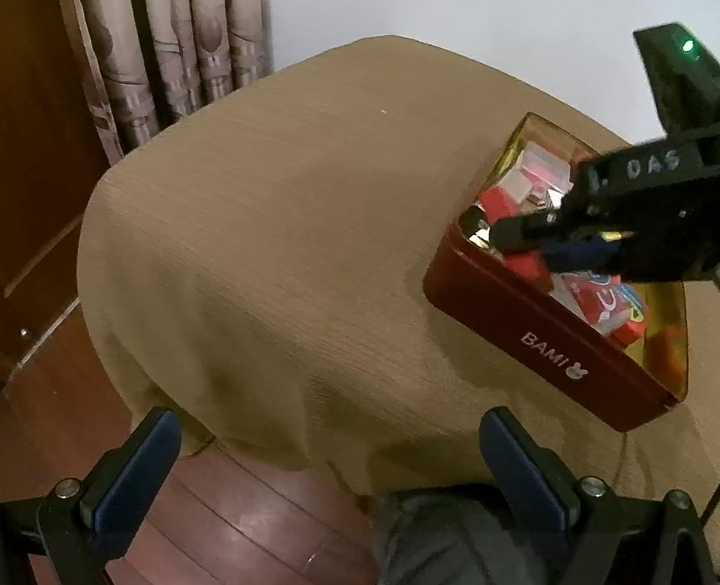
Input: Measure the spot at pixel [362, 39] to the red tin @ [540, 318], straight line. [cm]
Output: 56.9 centimeters
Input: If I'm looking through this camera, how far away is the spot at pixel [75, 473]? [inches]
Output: 19.8 inches
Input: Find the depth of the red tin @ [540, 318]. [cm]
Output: 15.7 centimeters
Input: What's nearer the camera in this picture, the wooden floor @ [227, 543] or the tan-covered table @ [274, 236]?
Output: The tan-covered table
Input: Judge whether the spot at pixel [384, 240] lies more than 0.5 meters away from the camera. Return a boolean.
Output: False
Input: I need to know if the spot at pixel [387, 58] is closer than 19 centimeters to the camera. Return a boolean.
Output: False
